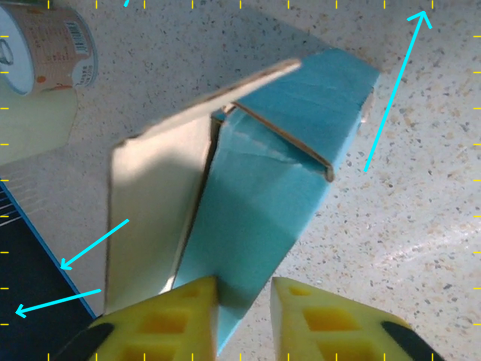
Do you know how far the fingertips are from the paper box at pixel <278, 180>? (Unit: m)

0.042 m

